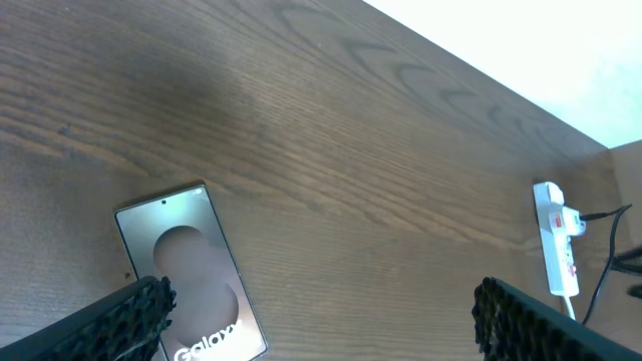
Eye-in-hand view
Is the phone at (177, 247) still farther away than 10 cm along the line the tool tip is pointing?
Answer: yep
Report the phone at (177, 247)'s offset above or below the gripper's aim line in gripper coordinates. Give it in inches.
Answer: It's 4 in down in the gripper's frame.
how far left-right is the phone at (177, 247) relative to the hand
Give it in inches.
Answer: Roughly 5 in to the left.
